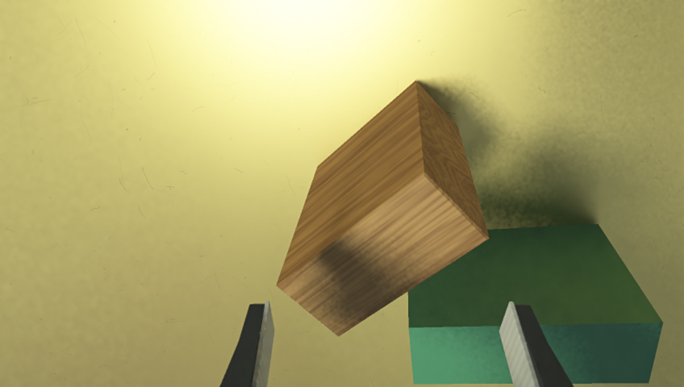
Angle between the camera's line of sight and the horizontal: 60 deg
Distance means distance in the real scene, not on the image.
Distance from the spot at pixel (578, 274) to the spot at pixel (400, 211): 12.7 cm
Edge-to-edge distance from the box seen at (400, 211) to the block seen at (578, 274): 3.3 cm
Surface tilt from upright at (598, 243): 0 deg
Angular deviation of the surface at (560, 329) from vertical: 90 deg
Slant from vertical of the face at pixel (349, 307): 90 deg
